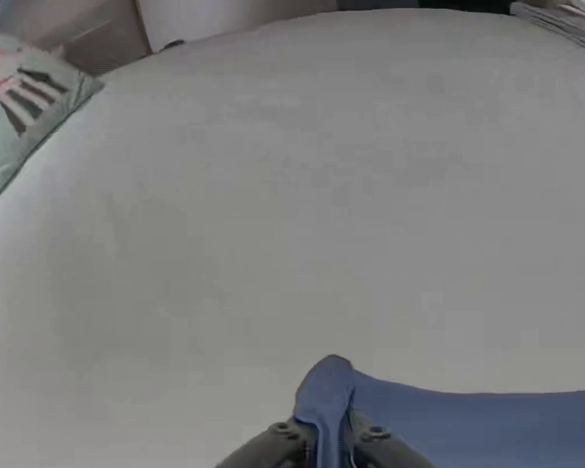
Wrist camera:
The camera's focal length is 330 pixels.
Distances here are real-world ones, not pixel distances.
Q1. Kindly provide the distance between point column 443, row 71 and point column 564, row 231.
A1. I get 28.2 cm.

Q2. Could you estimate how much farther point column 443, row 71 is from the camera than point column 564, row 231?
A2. It's 19.6 cm farther away.

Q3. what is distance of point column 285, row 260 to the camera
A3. About 18.1 cm.

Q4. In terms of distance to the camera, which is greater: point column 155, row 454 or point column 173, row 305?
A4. Point column 173, row 305, I'd say.

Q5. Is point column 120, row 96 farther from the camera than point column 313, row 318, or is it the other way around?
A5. Point column 120, row 96 is further.

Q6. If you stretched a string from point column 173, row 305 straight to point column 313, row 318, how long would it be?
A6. Best guess: 8.0 cm.

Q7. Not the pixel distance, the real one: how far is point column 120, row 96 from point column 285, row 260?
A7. About 57.2 cm apart.

